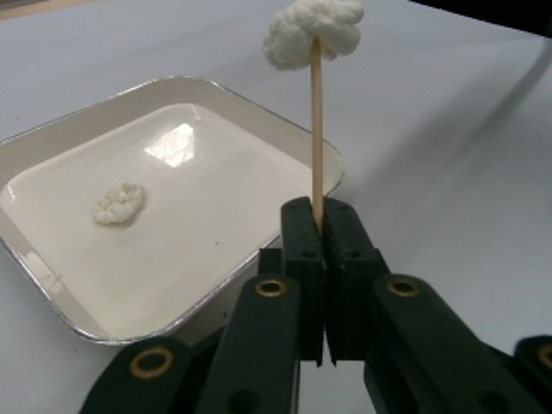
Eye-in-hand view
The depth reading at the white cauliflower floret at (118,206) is 18.1cm.
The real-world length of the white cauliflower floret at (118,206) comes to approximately 2.6cm.
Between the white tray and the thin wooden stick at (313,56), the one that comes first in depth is the thin wooden stick.
